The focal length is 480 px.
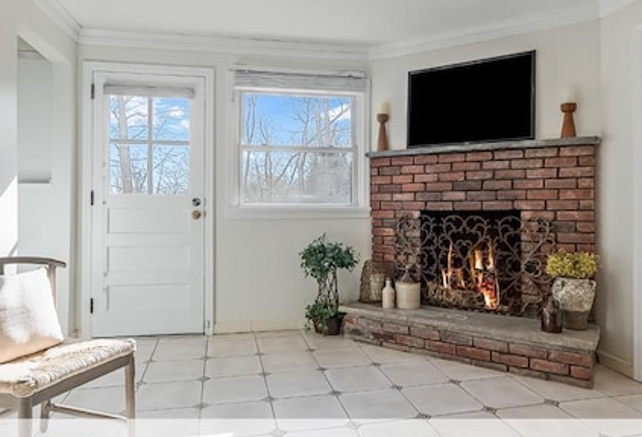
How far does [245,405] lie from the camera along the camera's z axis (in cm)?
242

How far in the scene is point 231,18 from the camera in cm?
323

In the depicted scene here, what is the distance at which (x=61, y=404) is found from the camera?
2.45 meters

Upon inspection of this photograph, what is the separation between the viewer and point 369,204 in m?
3.88

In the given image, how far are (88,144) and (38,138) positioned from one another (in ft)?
1.16

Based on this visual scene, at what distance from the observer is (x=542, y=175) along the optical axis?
3195mm

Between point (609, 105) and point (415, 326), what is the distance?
1850mm

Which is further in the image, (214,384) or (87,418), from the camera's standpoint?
(214,384)

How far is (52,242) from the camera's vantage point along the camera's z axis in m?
3.35

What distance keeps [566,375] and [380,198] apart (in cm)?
176

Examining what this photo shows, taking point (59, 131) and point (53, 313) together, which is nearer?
point (53, 313)

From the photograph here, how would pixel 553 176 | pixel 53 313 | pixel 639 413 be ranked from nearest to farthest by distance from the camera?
pixel 53 313 < pixel 639 413 < pixel 553 176

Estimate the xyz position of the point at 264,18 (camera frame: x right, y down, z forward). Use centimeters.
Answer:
(-38, -135, 324)

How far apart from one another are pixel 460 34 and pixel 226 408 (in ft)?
9.63

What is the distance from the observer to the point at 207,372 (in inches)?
114

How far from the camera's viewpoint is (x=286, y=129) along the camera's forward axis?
3820mm

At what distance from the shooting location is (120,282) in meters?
3.54

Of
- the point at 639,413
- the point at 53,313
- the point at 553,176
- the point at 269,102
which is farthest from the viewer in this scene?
the point at 269,102

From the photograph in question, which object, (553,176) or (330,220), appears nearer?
(553,176)

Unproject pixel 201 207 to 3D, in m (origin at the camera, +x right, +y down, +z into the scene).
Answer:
(-0.91, -0.09, 3.64)

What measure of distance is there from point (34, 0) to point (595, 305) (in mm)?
3856

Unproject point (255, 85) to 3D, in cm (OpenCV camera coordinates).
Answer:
(-50, -102, 368)

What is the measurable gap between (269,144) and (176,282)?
1.28 m
